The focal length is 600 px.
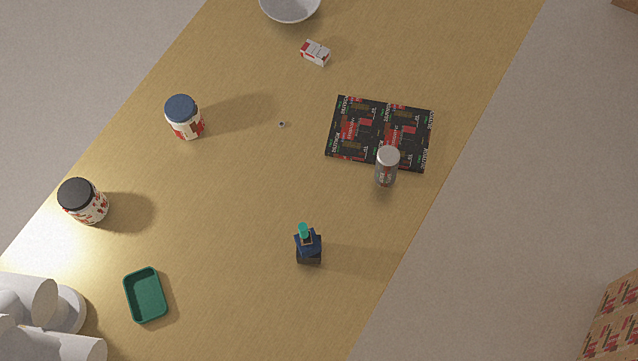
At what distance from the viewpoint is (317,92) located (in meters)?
1.575

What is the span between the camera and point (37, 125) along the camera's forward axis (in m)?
2.528

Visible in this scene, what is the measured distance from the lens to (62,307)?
130.7 centimetres

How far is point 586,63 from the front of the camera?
2.549 meters

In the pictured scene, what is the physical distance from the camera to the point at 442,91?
156.3 centimetres

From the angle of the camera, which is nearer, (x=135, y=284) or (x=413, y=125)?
(x=135, y=284)

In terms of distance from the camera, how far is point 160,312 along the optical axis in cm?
136.5

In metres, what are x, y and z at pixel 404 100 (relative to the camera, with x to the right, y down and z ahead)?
(0.221, -0.207, 1.557)

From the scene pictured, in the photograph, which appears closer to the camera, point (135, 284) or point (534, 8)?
point (135, 284)

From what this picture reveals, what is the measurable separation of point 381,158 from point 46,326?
32.20 inches

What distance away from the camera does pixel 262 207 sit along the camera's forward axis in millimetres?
1457

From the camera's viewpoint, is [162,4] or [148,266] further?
[162,4]

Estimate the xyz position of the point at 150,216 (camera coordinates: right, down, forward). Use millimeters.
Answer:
(-407, 87, 1459)

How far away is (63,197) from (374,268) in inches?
28.66

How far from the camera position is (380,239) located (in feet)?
4.644

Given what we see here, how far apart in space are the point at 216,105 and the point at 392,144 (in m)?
0.468

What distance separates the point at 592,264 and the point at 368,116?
1217 mm
